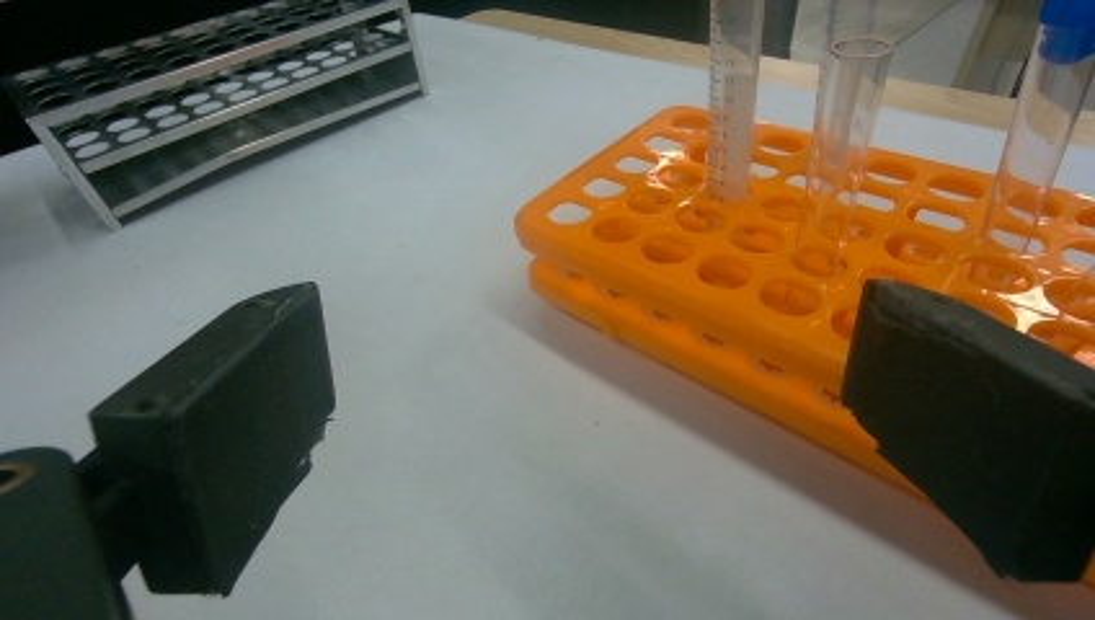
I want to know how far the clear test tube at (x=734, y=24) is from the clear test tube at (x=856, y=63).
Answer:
I get 1.8 inches.
